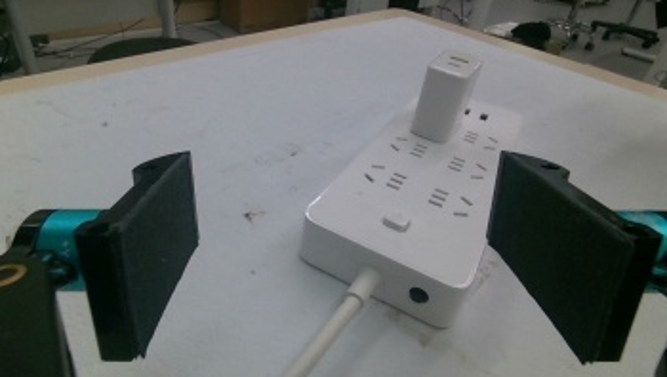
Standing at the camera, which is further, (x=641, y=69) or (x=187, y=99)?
(x=641, y=69)

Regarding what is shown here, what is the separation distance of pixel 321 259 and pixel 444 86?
0.449 feet

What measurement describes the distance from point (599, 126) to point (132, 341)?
18.71 inches

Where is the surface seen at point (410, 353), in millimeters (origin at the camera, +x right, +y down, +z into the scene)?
(33, 72, 186)

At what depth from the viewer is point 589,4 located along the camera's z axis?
164.34 inches

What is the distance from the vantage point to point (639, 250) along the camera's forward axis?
0.067 m

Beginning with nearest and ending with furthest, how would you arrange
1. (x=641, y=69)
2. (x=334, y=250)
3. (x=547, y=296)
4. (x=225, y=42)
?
1. (x=547, y=296)
2. (x=334, y=250)
3. (x=225, y=42)
4. (x=641, y=69)

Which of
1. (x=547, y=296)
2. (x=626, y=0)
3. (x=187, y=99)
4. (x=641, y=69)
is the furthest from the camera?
(x=626, y=0)

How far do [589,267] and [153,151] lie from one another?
0.908ft

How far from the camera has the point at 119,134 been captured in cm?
29.8

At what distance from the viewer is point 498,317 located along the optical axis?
0.683ft

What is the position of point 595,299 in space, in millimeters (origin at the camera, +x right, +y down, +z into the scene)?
(45, 19, 75)

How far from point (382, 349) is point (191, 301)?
9.0 cm

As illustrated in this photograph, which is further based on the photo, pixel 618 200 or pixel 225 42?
pixel 225 42

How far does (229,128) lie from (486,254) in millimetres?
208

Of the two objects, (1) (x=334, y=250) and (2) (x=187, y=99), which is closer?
(1) (x=334, y=250)

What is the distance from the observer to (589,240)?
7.6 centimetres

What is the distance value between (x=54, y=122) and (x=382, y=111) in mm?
275

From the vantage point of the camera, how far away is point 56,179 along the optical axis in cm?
24.8

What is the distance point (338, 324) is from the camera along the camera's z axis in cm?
17.7

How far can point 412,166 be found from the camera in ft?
0.840

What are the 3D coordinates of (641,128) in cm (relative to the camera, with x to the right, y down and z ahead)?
(31.4, -6.2, 43.9)

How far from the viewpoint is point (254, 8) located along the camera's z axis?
298.7 centimetres
